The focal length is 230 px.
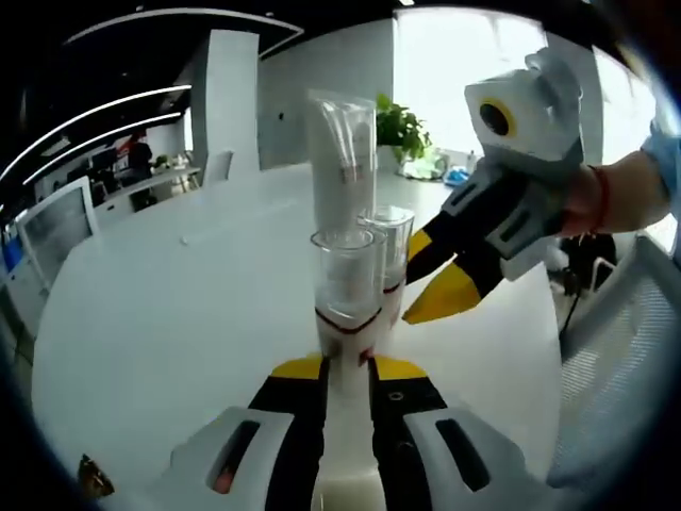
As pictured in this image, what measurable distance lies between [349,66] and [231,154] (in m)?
1.841

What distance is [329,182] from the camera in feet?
0.363

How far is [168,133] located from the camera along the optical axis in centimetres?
317.1

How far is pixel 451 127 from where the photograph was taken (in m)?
1.837

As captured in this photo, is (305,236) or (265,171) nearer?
(305,236)

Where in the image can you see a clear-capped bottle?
(348, 282)

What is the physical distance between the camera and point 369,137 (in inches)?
4.82

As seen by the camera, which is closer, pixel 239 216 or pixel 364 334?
pixel 364 334

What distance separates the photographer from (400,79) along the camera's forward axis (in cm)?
185.3

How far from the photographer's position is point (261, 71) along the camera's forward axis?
258.4 centimetres

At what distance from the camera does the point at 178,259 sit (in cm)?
30.6

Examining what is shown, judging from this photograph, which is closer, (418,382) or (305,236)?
(418,382)

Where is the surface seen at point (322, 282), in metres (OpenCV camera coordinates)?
(-0.009, 0.011, 0.091)

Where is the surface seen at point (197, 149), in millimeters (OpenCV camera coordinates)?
(-1879, -1352, 2201)

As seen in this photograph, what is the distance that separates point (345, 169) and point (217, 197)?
68.6 centimetres

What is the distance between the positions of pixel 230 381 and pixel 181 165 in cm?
454.1

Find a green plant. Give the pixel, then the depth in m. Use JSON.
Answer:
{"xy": [402, 129], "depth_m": 0.868}

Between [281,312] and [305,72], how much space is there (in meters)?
3.363

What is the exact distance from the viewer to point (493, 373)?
14.5 cm
